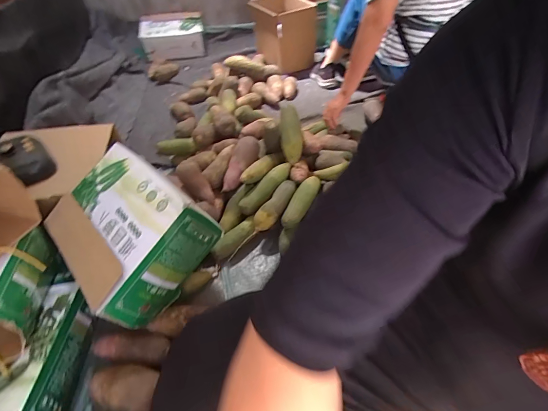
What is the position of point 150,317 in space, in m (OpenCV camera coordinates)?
(-0.257, 0.232, 0.642)

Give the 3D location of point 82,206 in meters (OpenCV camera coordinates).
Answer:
(-0.460, 0.003, 0.743)

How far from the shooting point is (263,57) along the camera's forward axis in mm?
1675

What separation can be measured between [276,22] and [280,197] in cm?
108.2

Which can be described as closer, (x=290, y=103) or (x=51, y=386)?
(x=51, y=386)

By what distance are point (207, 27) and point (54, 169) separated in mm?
1511

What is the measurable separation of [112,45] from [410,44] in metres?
1.972

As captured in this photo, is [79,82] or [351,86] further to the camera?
[79,82]

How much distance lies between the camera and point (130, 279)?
1.913 feet

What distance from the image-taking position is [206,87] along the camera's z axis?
4.978ft

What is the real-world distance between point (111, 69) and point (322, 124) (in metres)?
1.246

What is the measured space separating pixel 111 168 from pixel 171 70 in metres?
1.217

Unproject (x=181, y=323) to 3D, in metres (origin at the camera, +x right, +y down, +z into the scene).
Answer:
(-0.201, 0.257, 0.673)

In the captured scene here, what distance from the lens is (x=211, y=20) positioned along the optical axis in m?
1.944

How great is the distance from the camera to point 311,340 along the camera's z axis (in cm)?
16.5

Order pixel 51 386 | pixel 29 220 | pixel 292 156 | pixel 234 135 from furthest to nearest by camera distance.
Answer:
1. pixel 234 135
2. pixel 292 156
3. pixel 29 220
4. pixel 51 386

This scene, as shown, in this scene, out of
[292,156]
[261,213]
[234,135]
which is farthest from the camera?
[234,135]

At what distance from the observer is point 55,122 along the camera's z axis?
4.120 ft

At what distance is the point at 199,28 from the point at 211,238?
168.8 centimetres

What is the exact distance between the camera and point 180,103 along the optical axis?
1392 millimetres

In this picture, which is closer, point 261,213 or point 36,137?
point 261,213

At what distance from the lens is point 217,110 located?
1095mm

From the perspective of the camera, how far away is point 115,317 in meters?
0.586
